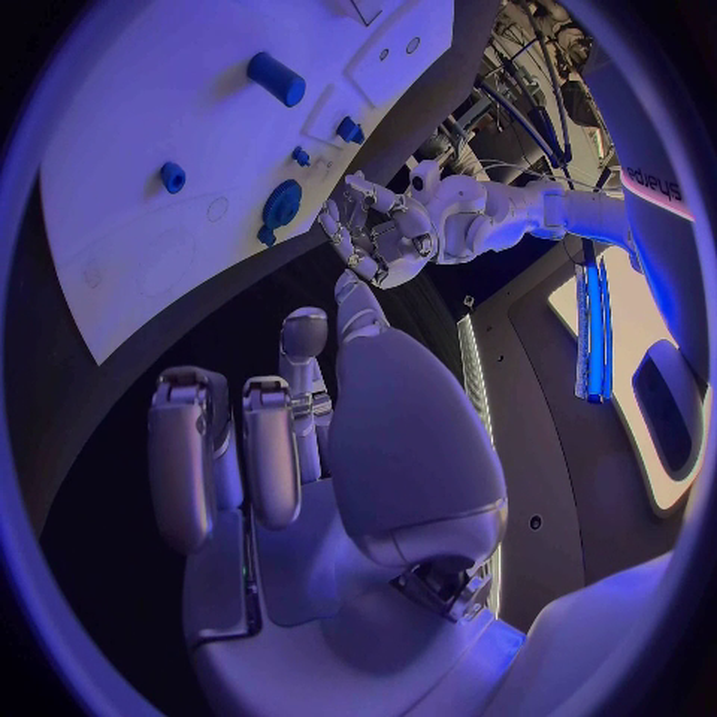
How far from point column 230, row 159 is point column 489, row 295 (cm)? 331.9 cm
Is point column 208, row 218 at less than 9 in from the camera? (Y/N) Y
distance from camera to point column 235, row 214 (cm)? 17.0 cm
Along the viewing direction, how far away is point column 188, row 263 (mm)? 155 mm
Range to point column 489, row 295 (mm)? 2565 mm
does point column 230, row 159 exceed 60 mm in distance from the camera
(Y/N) Y
